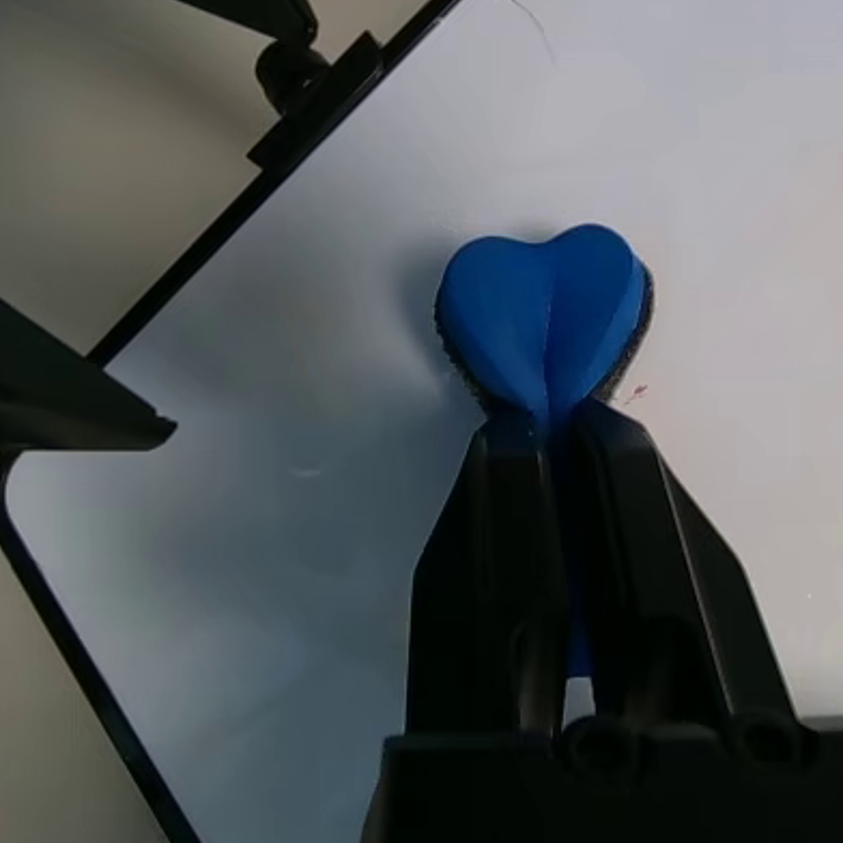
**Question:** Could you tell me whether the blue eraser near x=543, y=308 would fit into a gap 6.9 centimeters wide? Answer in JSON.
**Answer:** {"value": true}

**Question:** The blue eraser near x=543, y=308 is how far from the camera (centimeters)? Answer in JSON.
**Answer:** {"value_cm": 14.1}

